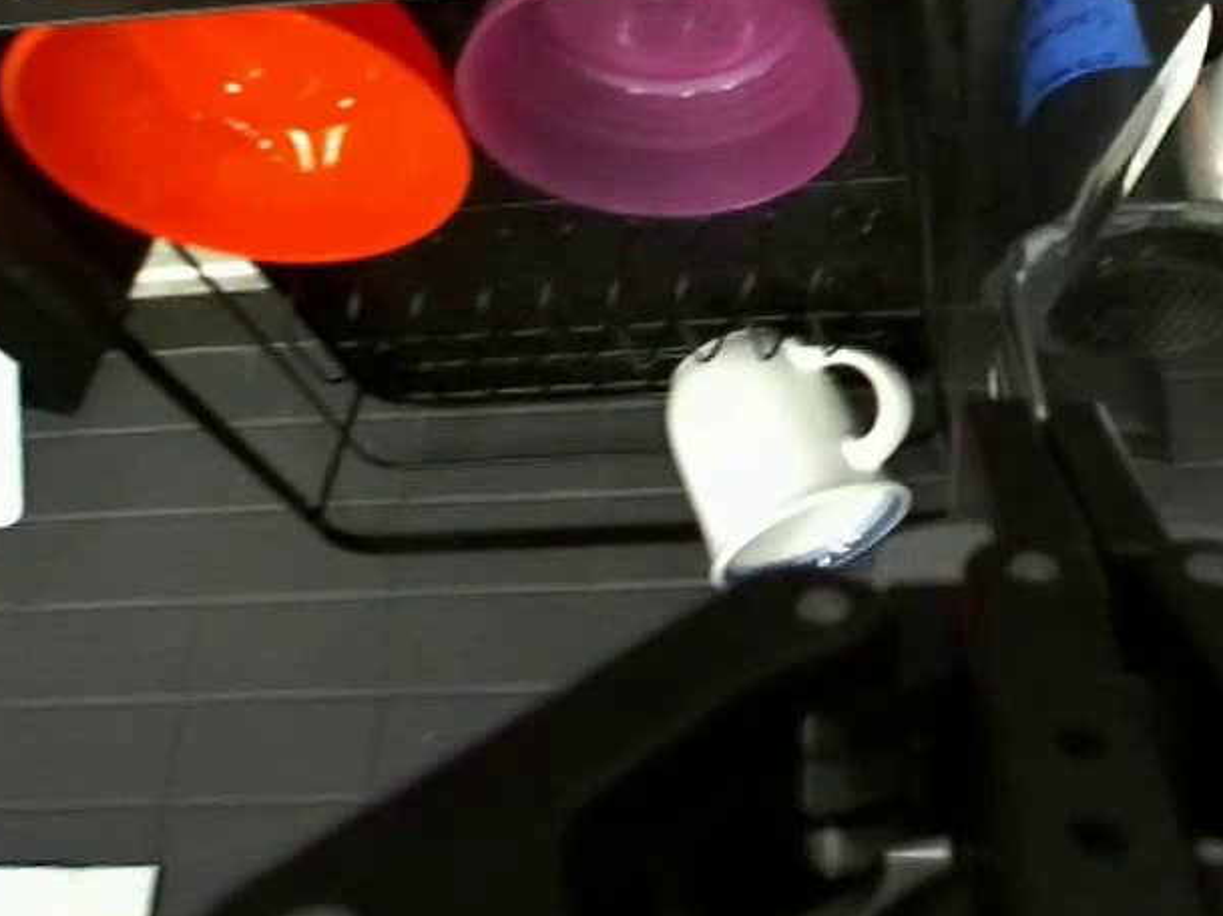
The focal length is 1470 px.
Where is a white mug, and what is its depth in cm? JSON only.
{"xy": [798, 499], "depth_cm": 59.8}
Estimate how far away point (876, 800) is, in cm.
12.3
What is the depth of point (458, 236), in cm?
60.3
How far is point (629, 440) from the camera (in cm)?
73.3
